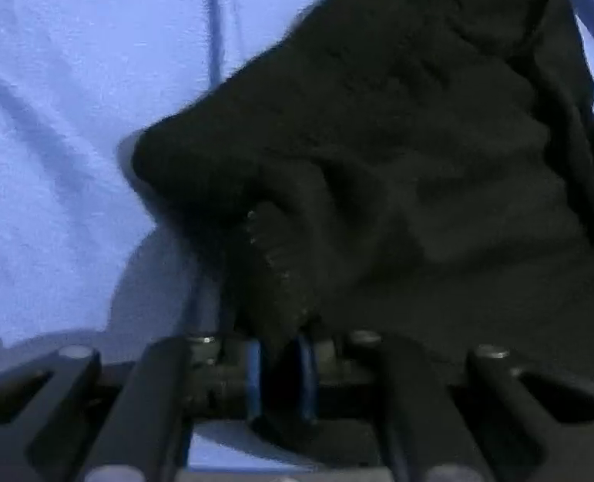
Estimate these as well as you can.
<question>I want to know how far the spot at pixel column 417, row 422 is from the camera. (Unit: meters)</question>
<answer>Approximately 0.075 meters.</answer>
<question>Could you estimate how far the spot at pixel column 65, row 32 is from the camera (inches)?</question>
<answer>Approximately 6.8 inches.</answer>
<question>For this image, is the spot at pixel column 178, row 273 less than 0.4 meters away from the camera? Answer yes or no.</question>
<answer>Yes.</answer>
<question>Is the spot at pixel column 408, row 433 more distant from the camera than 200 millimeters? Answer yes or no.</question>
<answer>No.</answer>
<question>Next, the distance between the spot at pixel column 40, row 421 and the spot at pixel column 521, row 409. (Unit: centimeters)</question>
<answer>Approximately 6.8 centimeters.</answer>
